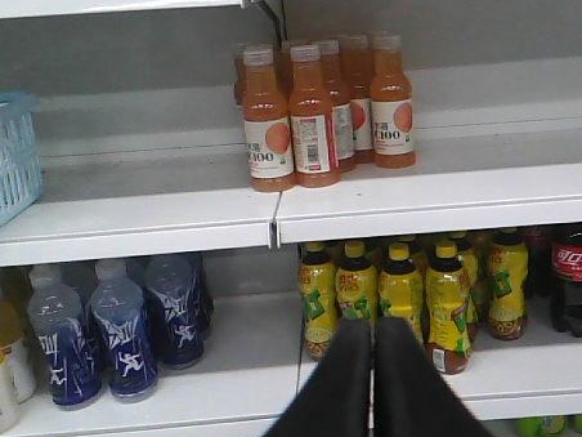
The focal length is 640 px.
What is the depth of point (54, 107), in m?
1.097
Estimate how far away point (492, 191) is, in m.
0.855
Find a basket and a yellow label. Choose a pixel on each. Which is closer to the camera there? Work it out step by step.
Basket: at (0, 174), depth ≈ 83.1 cm
Yellow label: at (354, 284), depth ≈ 94.8 cm
Compare the depths: 83.1 < 94.8
Closer: basket
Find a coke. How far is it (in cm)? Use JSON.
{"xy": [578, 241], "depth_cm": 99.1}
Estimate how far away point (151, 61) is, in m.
1.078
